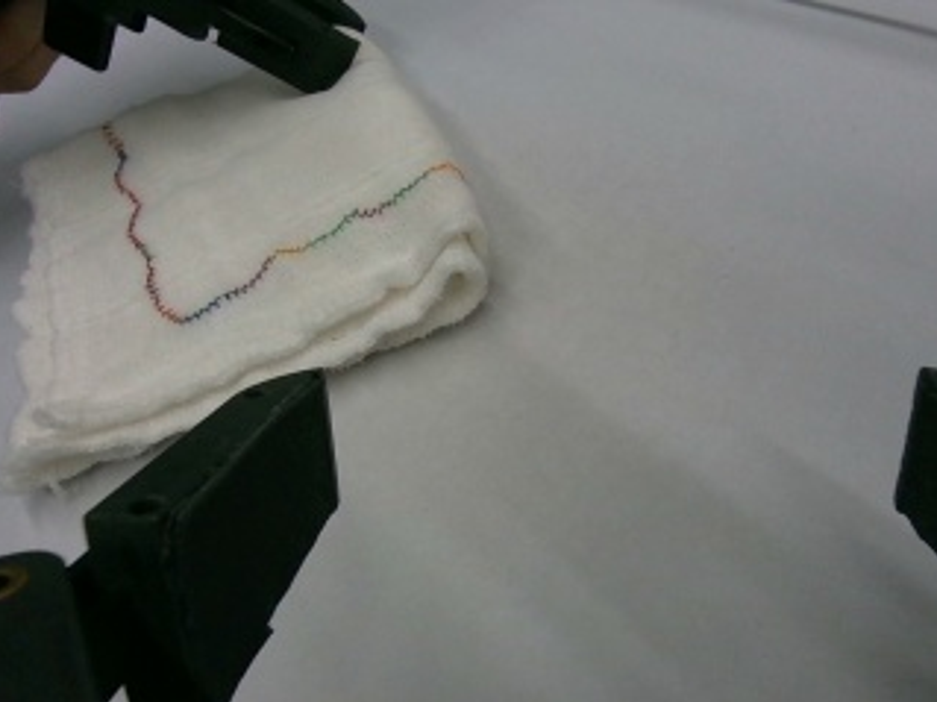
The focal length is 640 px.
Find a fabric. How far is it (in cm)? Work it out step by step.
Position in the image: (257, 233)
Opposite edges: (25, 327), (449, 152)
Span in the image = √((449 - 25)² + (327 - 152)²) = 459 px
Real span ≈ 13.5 cm
Depth = focal length × real span / span in the image = 640 × 13.5 / 459 = 18.8 cm
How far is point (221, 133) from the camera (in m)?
0.21
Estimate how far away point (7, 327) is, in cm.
20.7
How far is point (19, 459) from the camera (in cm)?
15.9
